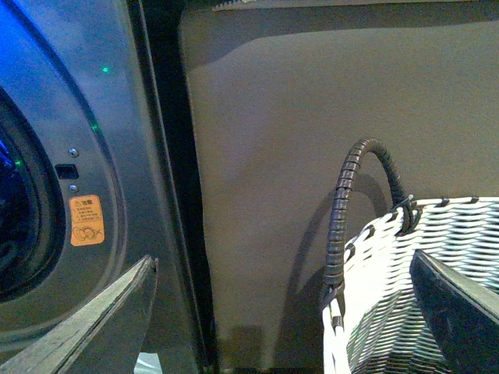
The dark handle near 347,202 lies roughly 11.4 centimeters from the fingertips.
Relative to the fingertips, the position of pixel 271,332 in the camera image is lower.
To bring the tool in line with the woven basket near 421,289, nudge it right.
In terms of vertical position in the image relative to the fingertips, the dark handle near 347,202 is further up.
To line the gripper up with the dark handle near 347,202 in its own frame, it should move 5.5 centimeters to the right and 3.7 centimeters down.
